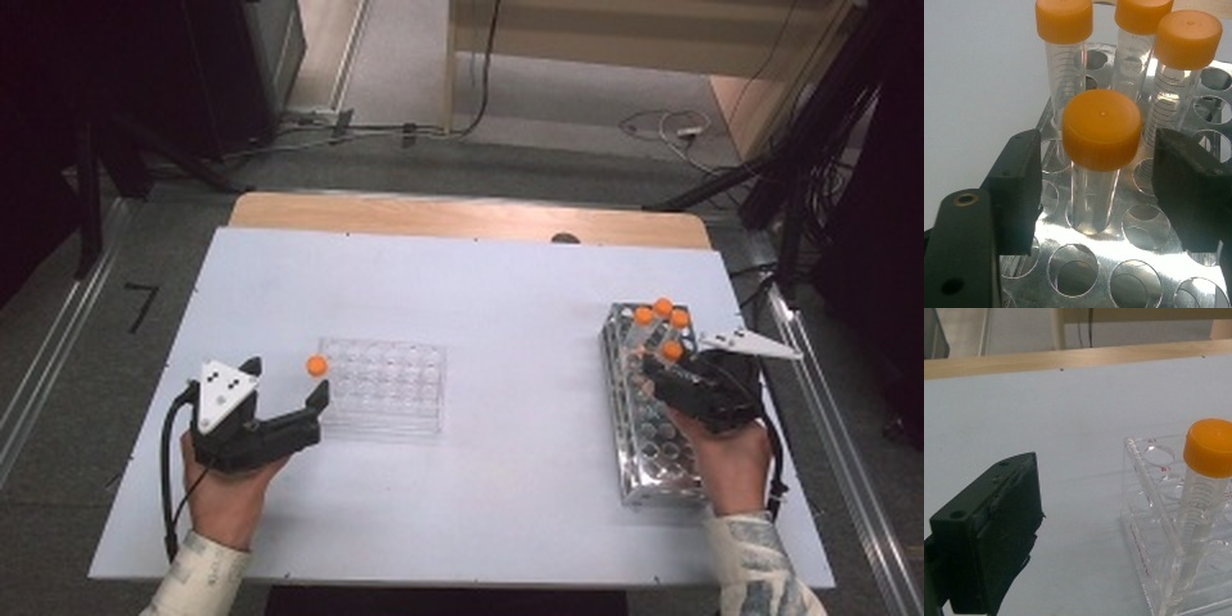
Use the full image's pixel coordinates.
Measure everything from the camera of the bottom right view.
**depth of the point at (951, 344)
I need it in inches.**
87.4in

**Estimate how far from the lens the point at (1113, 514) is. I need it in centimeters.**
22.6cm

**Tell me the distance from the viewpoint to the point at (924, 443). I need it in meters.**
0.301m

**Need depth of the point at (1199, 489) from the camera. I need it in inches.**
4.2in

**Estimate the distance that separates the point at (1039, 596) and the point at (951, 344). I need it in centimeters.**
233.9cm

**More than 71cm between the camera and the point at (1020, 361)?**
no

